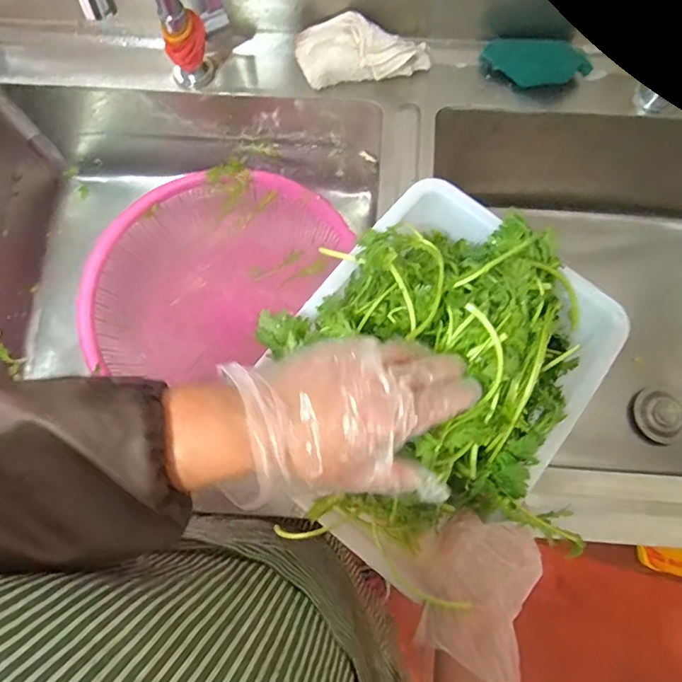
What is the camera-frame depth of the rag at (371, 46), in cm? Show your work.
Edge pixels: (296, 61), (424, 42)
Real size across the line of sight ≈ 14.9 cm
Size in pixels = √((424 − 296)² + (61 − 42)²) = 129 px
Focal length ≈ 520 px
Distance = focal length × real size / size in pixels = 520 × 14.9 / 129 = 60.1 cm
